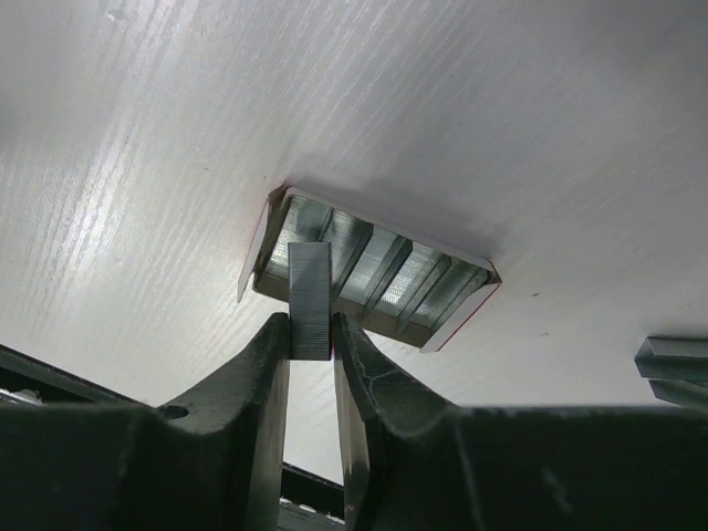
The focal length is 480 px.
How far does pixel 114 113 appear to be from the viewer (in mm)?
126

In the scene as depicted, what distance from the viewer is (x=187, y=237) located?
0.155m

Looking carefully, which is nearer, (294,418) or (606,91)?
(606,91)

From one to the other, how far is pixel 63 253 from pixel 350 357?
0.407ft

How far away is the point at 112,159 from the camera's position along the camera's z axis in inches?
5.38

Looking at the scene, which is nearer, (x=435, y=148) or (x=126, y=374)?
(x=435, y=148)

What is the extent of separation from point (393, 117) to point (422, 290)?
0.193 feet

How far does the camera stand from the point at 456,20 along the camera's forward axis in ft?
0.351

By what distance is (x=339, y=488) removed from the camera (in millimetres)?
292

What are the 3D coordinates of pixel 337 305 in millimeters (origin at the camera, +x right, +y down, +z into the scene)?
(-6, 14, 167)

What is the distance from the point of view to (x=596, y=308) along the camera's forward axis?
0.537 feet

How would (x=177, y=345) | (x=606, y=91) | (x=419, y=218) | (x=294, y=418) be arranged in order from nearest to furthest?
(x=606, y=91) < (x=419, y=218) < (x=177, y=345) < (x=294, y=418)

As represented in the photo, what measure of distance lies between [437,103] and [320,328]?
0.068m

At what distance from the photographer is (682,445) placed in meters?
0.034

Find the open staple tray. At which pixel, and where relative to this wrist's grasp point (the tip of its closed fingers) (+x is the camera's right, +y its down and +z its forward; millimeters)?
(464, 299), offset (49, -6, 7)

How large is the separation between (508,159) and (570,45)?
1.17 inches

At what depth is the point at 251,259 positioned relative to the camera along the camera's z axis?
0.519 feet

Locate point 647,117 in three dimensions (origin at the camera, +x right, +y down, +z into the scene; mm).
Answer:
(70, -35, 119)
